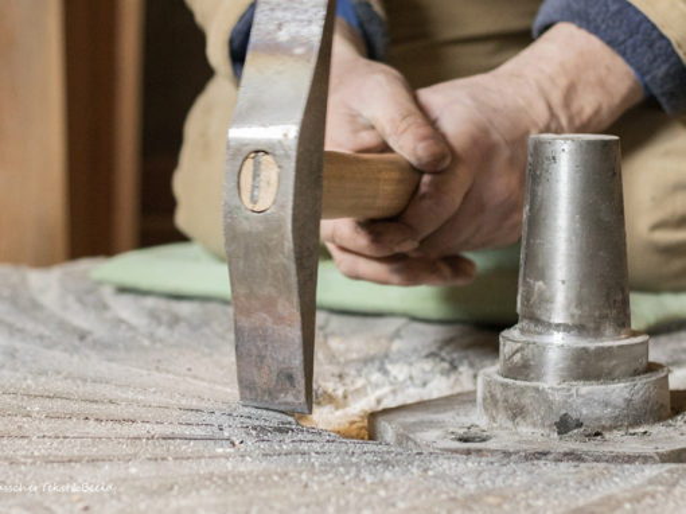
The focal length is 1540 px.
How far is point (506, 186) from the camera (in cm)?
98.3
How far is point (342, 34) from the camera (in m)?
1.07
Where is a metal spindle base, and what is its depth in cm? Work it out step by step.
Pixel: (573, 402)
Edge pixels: (476, 404), (669, 400)
Size in the image = √((669 - 476)² + (404 - 400)²) = 193 px
Physical size ≈ 10.0 cm
Distance from the camera = focal length × physical size / size in the image = 1540 × 10.0 / 193 = 79.8 cm
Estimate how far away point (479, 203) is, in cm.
97.8
